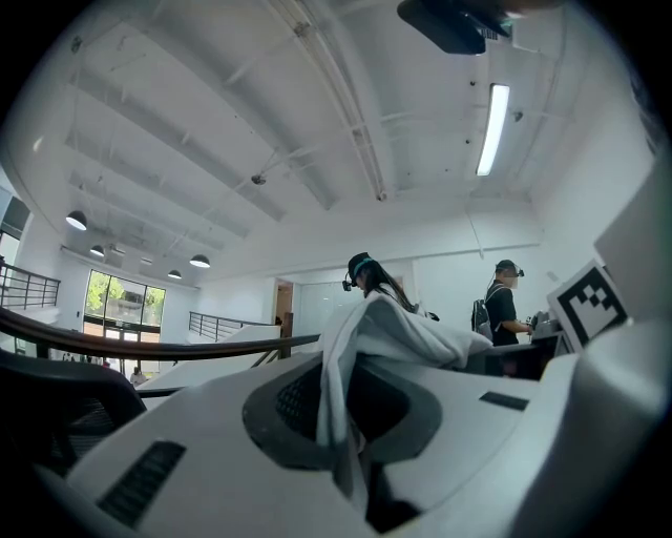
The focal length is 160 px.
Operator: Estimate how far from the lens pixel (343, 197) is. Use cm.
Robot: 331.9 cm
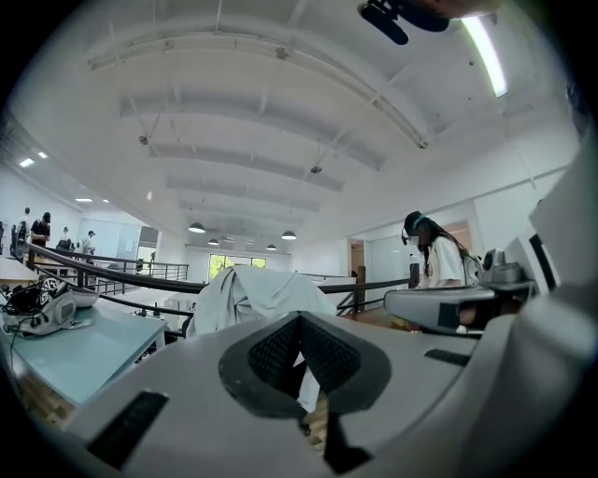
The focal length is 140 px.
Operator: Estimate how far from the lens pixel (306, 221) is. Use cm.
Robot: 687.3 cm
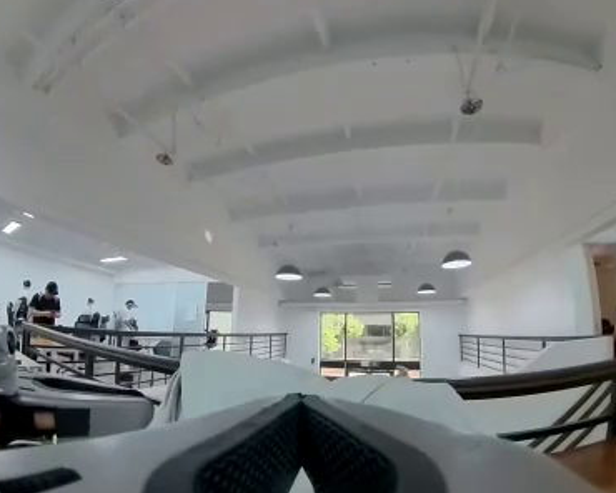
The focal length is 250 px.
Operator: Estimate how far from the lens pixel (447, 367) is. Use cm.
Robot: 688.0 cm
